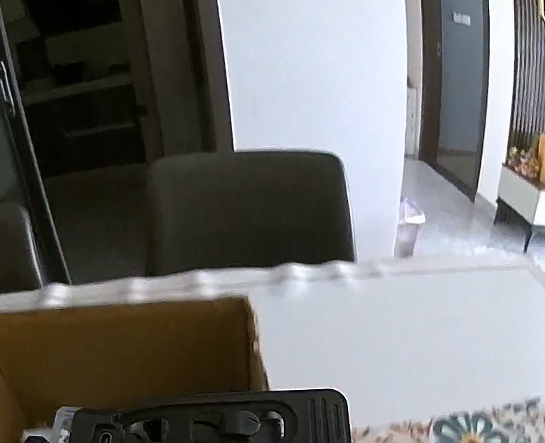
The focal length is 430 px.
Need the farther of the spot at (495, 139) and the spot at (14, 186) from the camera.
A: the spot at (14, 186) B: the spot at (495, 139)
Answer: B
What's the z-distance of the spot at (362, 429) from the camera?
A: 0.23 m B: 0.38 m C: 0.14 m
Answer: B
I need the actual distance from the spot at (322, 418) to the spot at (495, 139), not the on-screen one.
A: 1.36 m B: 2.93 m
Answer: B
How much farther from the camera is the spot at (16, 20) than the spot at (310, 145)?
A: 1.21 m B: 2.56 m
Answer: A
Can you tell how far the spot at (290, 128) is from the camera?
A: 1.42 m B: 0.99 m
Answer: A
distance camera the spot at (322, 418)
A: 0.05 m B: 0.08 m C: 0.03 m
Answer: B
